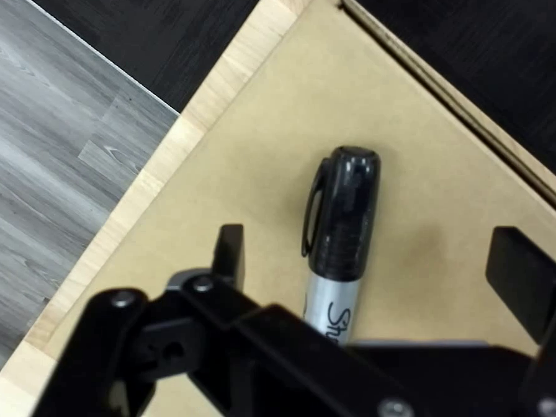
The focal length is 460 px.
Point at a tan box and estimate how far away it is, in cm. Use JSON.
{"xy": [342, 90], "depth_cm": 17.3}
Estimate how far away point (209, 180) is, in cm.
18.9
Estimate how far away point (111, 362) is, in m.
0.087
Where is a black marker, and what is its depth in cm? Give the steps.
Position in the image: (336, 245)
Edge pixels: (302, 237), (368, 248)
Size in pixels = √((368 - 302)² + (248 - 237)²) = 67 px
Physical size ≈ 2.6 cm
Depth = focal length × physical size / size in pixels = 460 × 2.6 / 67 = 17.9 cm
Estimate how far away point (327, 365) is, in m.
0.081
